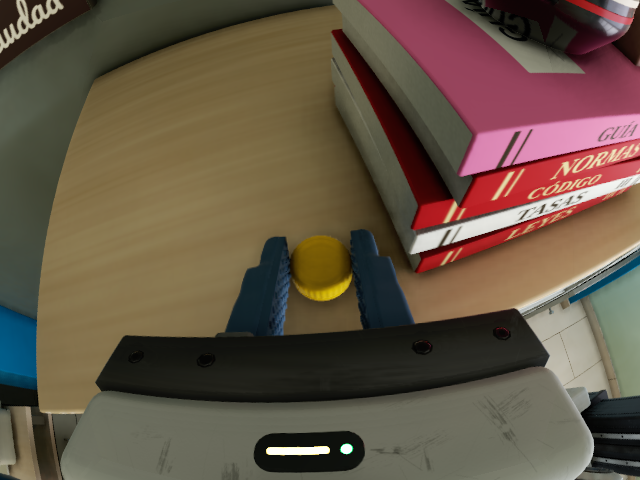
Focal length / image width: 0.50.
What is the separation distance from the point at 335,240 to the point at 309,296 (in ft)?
0.101

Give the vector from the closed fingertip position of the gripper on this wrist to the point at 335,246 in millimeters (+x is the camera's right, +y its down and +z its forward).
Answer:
(8, -2, -5)

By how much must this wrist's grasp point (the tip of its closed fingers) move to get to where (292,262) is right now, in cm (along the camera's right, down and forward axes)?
(-1.3, 0.6, -0.7)

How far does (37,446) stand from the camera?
0.810m

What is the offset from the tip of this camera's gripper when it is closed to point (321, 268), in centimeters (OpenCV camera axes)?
(0.1, 0.8, -1.0)

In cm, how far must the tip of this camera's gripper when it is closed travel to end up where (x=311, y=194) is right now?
6.6

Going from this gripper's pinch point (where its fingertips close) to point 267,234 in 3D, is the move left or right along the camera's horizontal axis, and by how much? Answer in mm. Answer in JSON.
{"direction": "left", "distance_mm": 34}

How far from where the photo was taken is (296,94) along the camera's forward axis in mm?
268

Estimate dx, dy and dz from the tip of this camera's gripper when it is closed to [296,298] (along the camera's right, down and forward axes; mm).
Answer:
(-14, 29, 23)

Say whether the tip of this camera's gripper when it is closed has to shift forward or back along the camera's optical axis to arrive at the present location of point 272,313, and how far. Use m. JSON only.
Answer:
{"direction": "back", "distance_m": 0.054}

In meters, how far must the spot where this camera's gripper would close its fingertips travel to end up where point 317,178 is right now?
0.077

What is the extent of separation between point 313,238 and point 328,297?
0.099 feet

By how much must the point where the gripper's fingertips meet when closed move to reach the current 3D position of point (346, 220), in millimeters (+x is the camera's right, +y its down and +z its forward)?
(17, -18, 44)

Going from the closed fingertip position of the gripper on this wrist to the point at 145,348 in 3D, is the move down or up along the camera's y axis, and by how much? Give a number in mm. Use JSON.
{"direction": "down", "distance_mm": 23}

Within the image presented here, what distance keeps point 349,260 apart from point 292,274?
0.028 meters

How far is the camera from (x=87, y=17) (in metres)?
0.264

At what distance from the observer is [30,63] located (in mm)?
271

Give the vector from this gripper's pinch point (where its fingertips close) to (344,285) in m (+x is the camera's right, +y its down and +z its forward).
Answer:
(0.012, 0.017, -0.009)

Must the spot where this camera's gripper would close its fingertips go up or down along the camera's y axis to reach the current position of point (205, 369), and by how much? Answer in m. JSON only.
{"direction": "down", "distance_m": 0.025}

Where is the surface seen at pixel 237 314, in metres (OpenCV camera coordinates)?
(-0.028, 0.025, 0.105)
